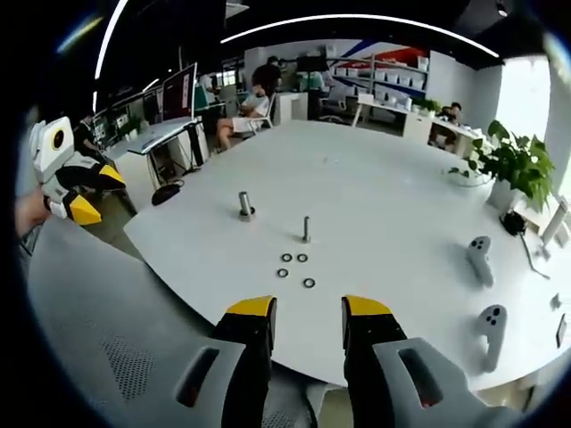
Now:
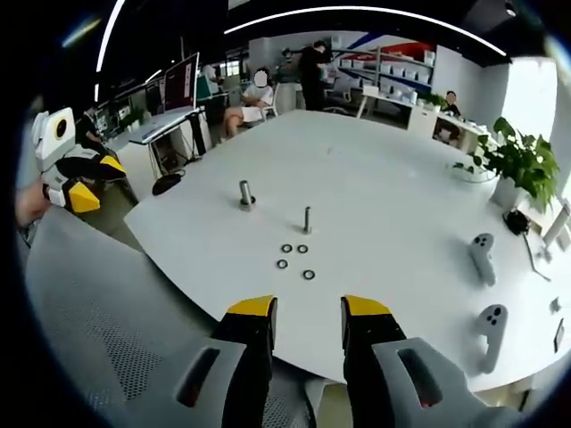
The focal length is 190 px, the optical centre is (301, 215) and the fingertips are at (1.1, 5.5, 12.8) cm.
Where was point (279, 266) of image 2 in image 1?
[279, 275]
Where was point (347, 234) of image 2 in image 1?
[346, 243]
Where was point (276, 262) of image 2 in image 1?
[276, 271]
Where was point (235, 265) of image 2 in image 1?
[236, 274]
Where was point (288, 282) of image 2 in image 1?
[289, 290]
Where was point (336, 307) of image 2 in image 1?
[337, 308]
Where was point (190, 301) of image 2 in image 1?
[190, 309]
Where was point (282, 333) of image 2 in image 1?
[283, 338]
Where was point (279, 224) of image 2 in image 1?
[279, 234]
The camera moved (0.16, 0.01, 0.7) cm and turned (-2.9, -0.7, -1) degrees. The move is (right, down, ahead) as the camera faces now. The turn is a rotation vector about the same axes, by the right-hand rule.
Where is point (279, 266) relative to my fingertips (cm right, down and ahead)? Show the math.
In image 1: (279, 275)
Lens distortion: small
Without the rotation = (279, 275) rotated by (2.9, 0.7, 1) degrees = (281, 264)
Shift in x = 281 - 279 = 2 px, too small to triangulate
Depth ~ 29.1 cm
Right of the camera ~ -3.5 cm
Down from the camera ~ 8.2 cm
Offset = (right, down, depth) - fingertips = (-3.5, 8.2, 29.1) - (1.1, 5.5, 12.8) = (-4.6, 2.7, 16.3) cm
Between the fingers? no
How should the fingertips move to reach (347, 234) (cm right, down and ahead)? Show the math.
In image 1: (346, 243)
Lens distortion: small
Without the rotation = (346, 243) rotated by (2.9, 0.7, 1) degrees = (348, 234)
Shift in x = 348 - 347 = 1 px, too small to triangulate
Depth ~ 33.9 cm
Right of the camera ~ 8.5 cm
Down from the camera ~ 3.7 cm
Offset = (right, down, depth) - fingertips = (8.5, 3.7, 33.9) - (1.1, 5.5, 12.8) = (7.4, -1.8, 21.1) cm
Between the fingers? no
